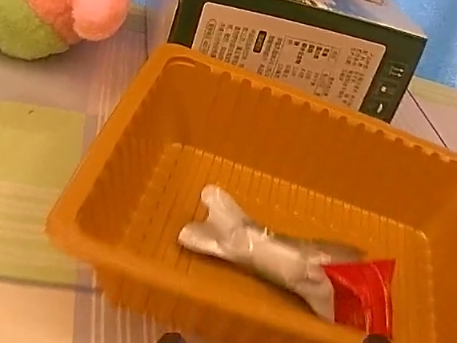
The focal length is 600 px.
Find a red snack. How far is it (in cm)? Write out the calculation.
Position in the image: (362, 296)
Edge pixels: (333, 298), (391, 298)
Span in pixels = 391 − 333 = 58 px
Actual span ≈ 3.5 cm
Depth = focal length × actual span ÷ span in pixels = 600 × 3.5 ÷ 58 = 36.2 cm
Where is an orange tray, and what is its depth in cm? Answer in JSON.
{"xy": [166, 167], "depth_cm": 42.1}
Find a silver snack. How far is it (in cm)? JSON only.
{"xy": [262, 248], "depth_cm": 36.1}
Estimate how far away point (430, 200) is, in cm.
45.6
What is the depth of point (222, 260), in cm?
37.3
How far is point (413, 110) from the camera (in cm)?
67.0
